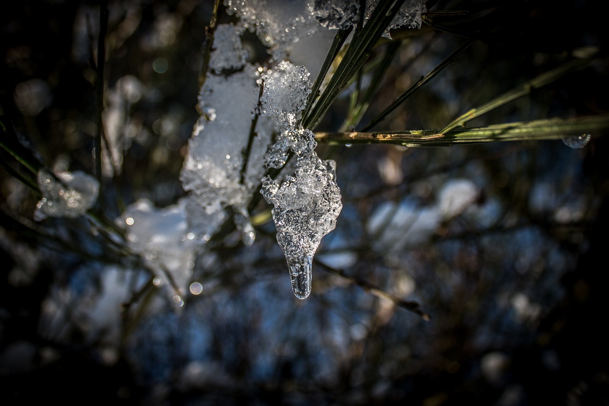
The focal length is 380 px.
Looking at this picture, how long is the white snow near (x=65, y=193) (centimetres)?

~2.4 cm

Let's figure out how wide the frozen water droplet near (x=300, y=276) is. I need it in centimetres.

~0.6 cm

the thin twig near (x=251, y=133), width
I need it in centimetres.

~0.2 cm

Determine the distance from the white snow near (x=65, y=193) to the melting snow clump near (x=304, y=212). I need it in centimetres.

~8.9 cm

Which is nearest the camera out of the melting snow clump near (x=304, y=212) and the wet branch near (x=378, y=291)?

The melting snow clump

I'm curious how long the frozen water droplet near (x=300, y=276) is. I need it in centimetres.

~1.3 cm

